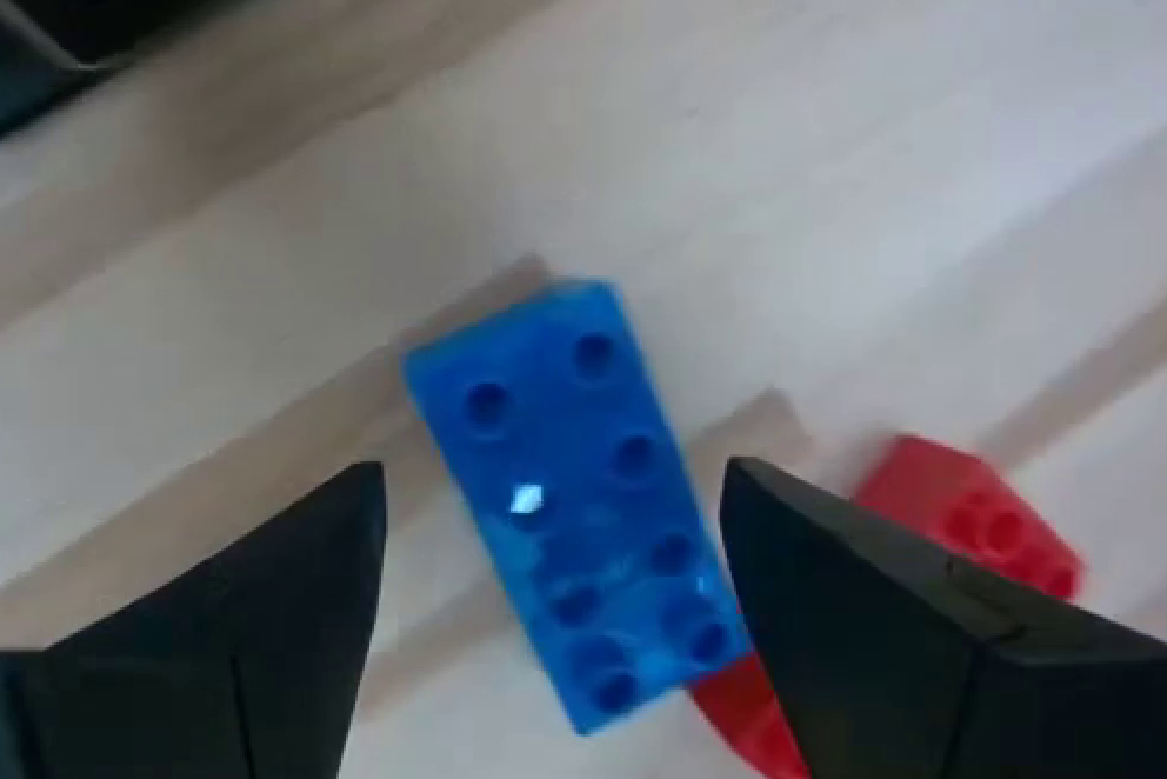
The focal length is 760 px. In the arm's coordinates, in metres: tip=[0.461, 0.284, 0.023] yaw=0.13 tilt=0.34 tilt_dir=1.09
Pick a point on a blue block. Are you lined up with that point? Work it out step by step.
Blue block: pixel (587, 526)
Going straight down, the gripper lands at: (556, 494)
Offset right in the image ~ 0.004 m
Offset up in the image ~ -0.005 m
Image right, in the arm's axes = (cos(yaw), sin(yaw)) = (cos(0.13), sin(0.13)) = (0.992, 0.130)
Image up, in the arm's axes = (-sin(yaw), cos(yaw)) = (-0.130, 0.992)
Move = offset right * image right + offset up * image up = 0.004 * (0.992, 0.130) + (-0.005) * (-0.130, 0.992) = (0.005, -0.004) m
Goal = tip + move = (0.461, 0.284) + (0.005, -0.004) = (0.466, 0.280) m
Length of the move = sqrt(0.005**2 + (-0.004)**2) = 0.006 m
Lined up (within 0.02 m)? 0.006 < 0.02, so yes
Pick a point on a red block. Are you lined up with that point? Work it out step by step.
Red block: pixel (968, 526)
Going straight down, the gripper lands at: (556, 494)
Offset right in the image ~ 0.071 m
Offset up in the image ~ -0.008 m
Image right, in the arm's axes = (cos(yaw), sin(yaw)) = (cos(0.13), sin(0.13)) = (0.992, 0.130)
Image up, in the arm's axes = (-sin(yaw), cos(yaw)) = (-0.130, 0.992)
Move = offset right * image right + offset up * image up = 0.071 * (0.992, 0.130) + (-0.008) * (-0.130, 0.992) = (0.071, 0.001) m
Goal = tip + move = (0.461, 0.284) + (0.071, 0.001) = (0.532, 0.285) m
Length of the move = sqrt(0.071**2 + 0.001**2) = 0.071 m
Lined up (within 0.02 m)? 0.071 >= 0.02, so no
